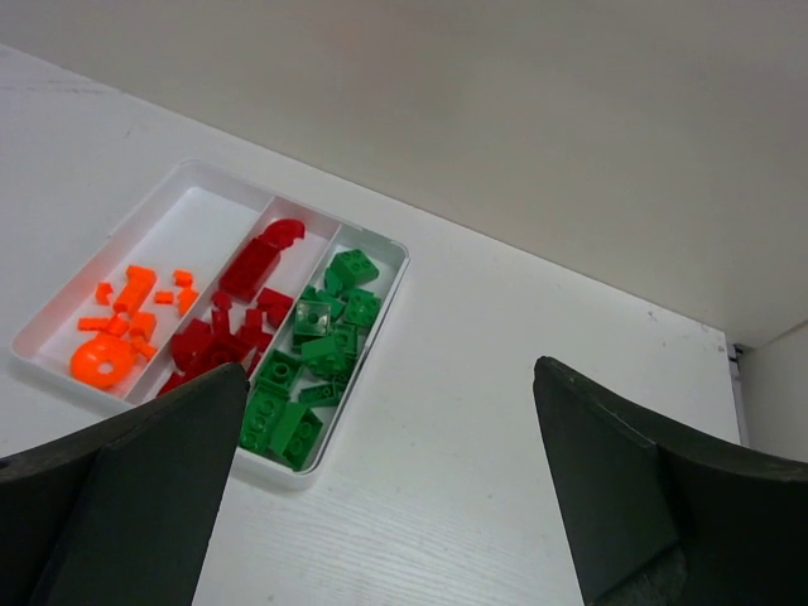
Side of the green brick at column 351, row 265 with respect to the end effector: left or right? Answer: I'm going with left.
depth from camera for the green brick at column 351, row 265
Answer in mm. Roughly is fine. Answer: Its depth is about 510mm.
